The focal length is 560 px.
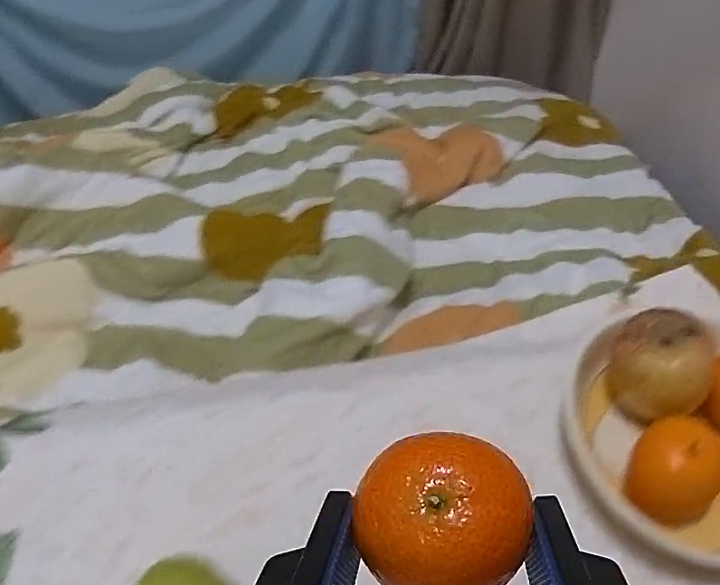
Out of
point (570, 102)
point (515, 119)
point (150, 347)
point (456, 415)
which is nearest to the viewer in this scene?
point (456, 415)

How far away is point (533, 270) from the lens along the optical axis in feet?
2.249

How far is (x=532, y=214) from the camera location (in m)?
0.817

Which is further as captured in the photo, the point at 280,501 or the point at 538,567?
the point at 280,501

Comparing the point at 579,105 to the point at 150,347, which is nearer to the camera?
the point at 150,347

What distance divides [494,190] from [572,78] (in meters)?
0.664

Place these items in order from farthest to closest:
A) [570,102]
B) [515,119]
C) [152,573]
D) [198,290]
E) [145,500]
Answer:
[570,102] > [515,119] > [198,290] > [145,500] > [152,573]

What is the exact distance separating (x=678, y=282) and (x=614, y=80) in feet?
3.252

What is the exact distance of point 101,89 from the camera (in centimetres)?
131.0

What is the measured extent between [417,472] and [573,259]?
0.658 metres

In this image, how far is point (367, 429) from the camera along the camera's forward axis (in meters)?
0.328

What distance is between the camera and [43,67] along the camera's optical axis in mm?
1219

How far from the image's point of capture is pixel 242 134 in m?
1.018

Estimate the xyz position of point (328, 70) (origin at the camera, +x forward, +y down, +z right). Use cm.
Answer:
(144.7, -61.0, -10.0)

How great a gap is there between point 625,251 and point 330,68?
1.007 m

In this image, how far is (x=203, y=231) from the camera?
27.91 inches

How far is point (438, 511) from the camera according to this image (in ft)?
0.298

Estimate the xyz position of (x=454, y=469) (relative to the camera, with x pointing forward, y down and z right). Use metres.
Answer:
(0.096, 0.032, 0.017)

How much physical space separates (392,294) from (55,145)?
0.650 meters

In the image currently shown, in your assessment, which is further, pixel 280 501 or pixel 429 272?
pixel 429 272

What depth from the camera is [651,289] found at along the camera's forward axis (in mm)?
416

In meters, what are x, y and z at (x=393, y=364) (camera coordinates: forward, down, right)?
(0.375, 0.049, 0.023)

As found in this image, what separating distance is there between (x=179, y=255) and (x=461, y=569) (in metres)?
0.669
